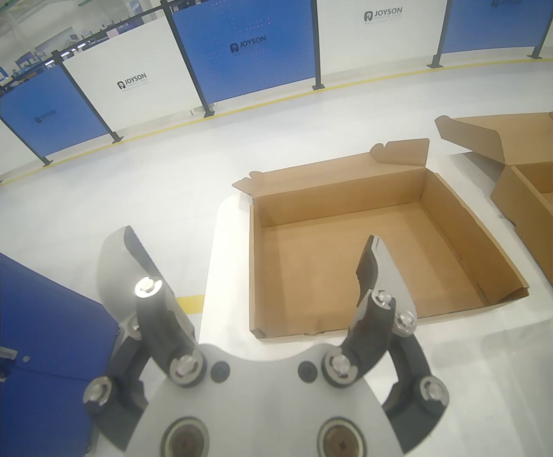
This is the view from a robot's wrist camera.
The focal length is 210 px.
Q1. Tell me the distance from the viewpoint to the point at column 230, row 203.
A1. It's 0.492 m away.

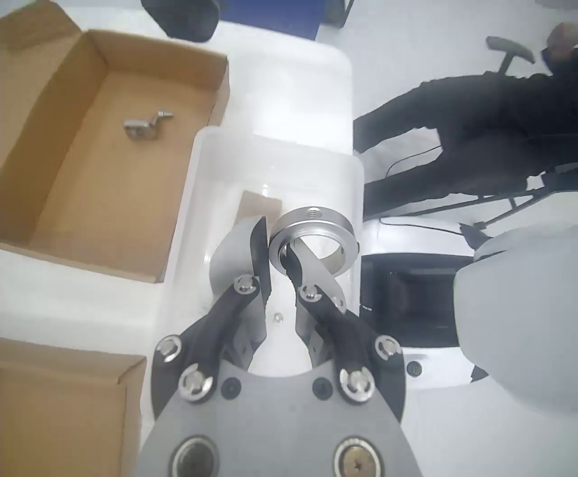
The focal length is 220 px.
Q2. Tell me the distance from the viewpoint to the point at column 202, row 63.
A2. It's 0.303 m away.

